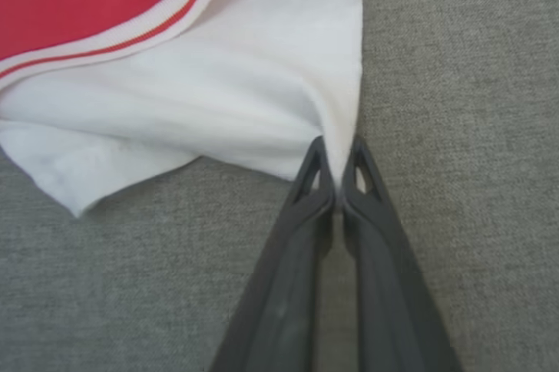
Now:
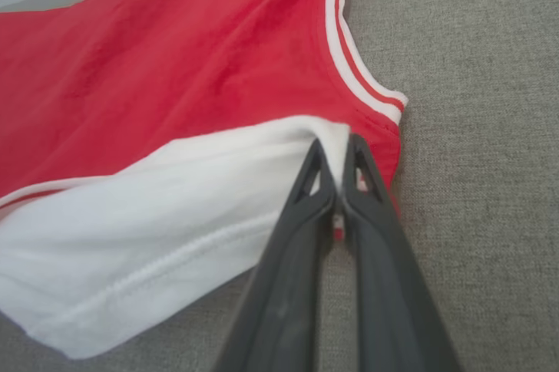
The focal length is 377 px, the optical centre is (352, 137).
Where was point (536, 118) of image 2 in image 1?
out of view
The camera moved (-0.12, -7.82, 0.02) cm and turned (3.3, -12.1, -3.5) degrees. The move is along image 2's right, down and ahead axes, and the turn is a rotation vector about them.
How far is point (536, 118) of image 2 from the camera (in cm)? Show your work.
Same point in image 1: out of view, so can't triangulate
Depth ≈ 15.1 cm
